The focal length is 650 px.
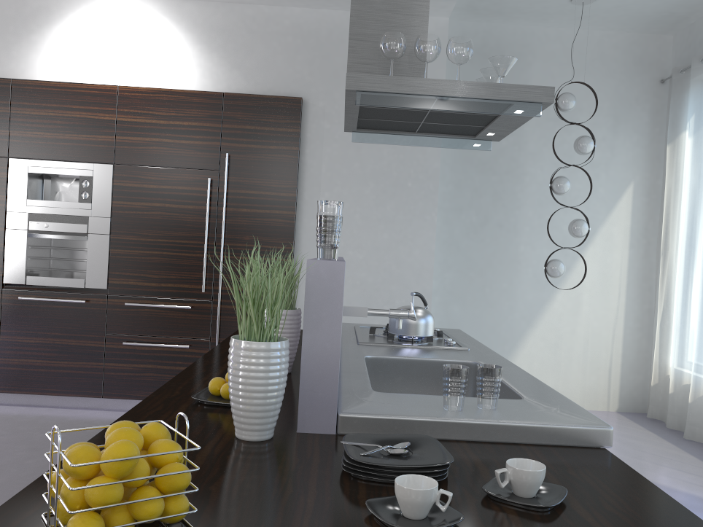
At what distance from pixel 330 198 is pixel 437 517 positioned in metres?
4.04

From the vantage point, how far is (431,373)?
268 cm

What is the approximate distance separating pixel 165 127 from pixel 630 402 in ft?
15.6

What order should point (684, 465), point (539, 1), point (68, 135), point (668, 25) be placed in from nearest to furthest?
point (684, 465) < point (68, 135) < point (539, 1) < point (668, 25)

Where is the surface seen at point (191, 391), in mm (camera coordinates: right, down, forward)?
(-508, 408, 2055)

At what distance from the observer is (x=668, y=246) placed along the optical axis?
5.64 meters

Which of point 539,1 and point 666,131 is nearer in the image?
point 539,1

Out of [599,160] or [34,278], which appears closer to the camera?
[34,278]

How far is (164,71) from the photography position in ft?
16.4

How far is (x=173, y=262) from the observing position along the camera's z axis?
498cm

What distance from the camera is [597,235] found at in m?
5.95

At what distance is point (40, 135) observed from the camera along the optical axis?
16.2ft

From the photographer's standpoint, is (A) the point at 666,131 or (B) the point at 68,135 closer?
(B) the point at 68,135

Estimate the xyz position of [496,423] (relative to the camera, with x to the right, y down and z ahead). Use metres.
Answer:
(0.38, 0.41, 1.67)

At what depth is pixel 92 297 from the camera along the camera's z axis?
497cm

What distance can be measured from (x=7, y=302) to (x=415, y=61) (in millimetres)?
3697

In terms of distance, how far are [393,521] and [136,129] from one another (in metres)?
4.46

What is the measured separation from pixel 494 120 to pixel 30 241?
3643 mm

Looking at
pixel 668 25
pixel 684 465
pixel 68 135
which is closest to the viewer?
pixel 684 465

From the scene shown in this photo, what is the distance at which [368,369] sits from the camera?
8.74 ft

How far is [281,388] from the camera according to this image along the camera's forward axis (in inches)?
62.0

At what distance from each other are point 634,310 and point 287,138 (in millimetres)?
3558

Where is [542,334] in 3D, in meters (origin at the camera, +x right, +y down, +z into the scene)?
(1.76, 0.65, 5.96)
